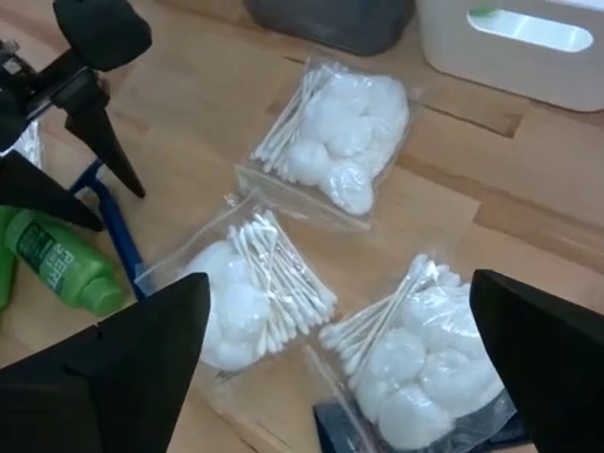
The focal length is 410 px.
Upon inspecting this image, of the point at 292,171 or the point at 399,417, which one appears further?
the point at 292,171

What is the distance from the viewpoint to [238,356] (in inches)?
8.78

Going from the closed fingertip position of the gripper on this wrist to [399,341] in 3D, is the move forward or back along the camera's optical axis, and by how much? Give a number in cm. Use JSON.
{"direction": "forward", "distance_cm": 9.1}

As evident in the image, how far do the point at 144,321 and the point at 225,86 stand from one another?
0.259 metres

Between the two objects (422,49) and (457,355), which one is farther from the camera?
(422,49)

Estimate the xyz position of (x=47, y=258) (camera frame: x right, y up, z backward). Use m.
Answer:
(-0.165, -0.021, -0.269)

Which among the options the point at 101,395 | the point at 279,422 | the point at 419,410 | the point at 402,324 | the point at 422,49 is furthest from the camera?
the point at 422,49

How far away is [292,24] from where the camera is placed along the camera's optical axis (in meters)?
0.288

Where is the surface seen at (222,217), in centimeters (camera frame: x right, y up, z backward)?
(-5.3, 0.6, -27.5)

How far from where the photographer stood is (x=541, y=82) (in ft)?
0.741

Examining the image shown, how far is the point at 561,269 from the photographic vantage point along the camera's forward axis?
21.5 centimetres

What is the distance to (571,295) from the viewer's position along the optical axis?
211 mm

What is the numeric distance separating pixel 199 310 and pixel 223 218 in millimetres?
180

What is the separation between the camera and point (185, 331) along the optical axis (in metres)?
0.091

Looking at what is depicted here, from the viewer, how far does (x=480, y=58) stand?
232 millimetres

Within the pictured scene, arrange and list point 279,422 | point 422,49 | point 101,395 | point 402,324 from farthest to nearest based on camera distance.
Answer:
point 422,49 → point 279,422 → point 402,324 → point 101,395

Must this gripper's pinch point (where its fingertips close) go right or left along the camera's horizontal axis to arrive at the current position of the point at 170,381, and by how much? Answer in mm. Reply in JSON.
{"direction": "left", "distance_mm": 40}

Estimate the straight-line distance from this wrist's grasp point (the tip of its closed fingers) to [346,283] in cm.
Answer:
13.5

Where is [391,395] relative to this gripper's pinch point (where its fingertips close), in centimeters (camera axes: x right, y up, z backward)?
(2.9, -6.1, -8.2)

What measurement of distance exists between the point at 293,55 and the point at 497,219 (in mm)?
180

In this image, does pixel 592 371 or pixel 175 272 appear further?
pixel 175 272

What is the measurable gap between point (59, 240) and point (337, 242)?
0.182m

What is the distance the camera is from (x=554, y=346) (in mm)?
81

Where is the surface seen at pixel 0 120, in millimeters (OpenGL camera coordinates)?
(-134, 47, -185)

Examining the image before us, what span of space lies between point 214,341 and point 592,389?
0.187m

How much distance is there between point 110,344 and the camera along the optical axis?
0.069 m

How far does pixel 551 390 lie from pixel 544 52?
18.6 cm
